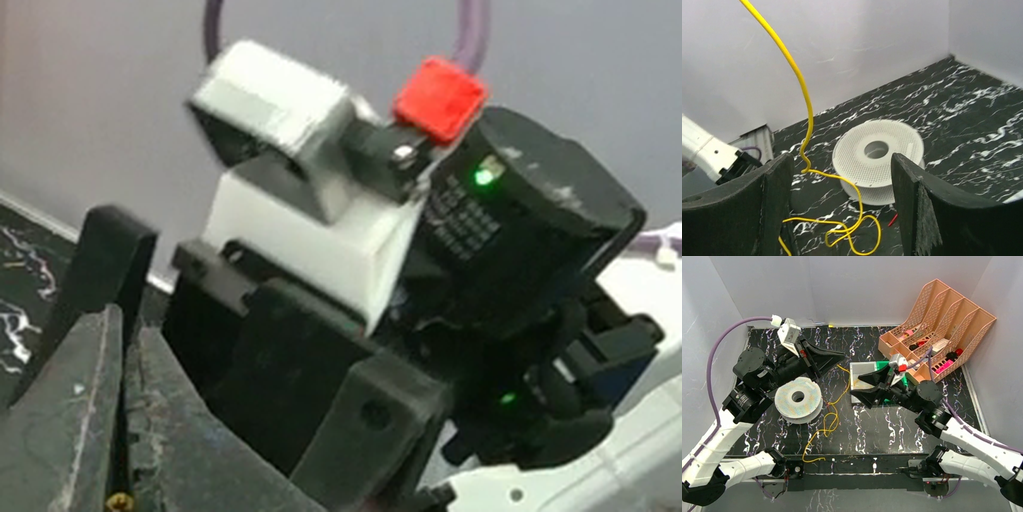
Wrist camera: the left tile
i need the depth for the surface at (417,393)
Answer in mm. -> around 259 mm
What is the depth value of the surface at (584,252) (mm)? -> around 326 mm
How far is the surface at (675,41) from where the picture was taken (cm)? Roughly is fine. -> around 72 cm
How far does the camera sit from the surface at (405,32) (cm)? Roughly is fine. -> around 75 cm
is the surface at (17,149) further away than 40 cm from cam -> yes
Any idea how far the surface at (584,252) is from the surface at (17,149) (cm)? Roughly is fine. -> around 67 cm
